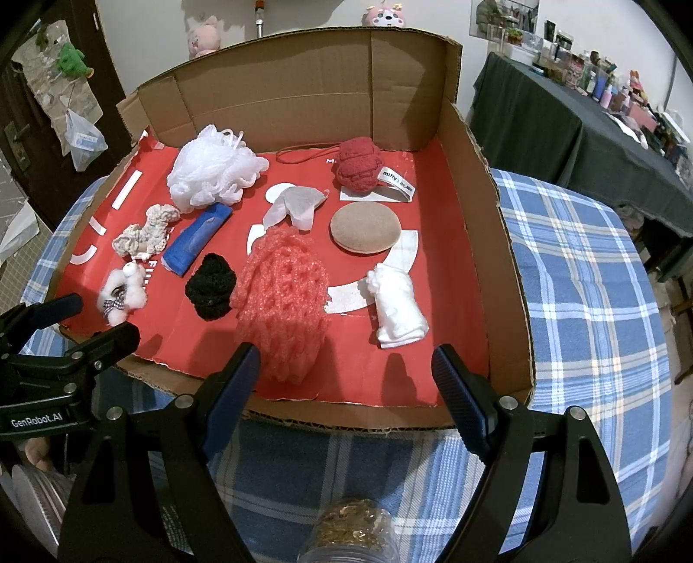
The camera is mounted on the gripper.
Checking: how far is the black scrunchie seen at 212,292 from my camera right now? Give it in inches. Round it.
Around 6 inches.
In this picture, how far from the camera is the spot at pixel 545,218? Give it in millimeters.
Around 214 millimeters.
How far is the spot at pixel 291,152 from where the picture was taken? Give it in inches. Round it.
Around 11 inches.
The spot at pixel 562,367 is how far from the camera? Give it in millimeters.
Around 139 millimeters.
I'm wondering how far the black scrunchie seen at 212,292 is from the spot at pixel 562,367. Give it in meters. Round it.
Around 0.26 meters.
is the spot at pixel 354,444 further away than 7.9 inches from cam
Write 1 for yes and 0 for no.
0
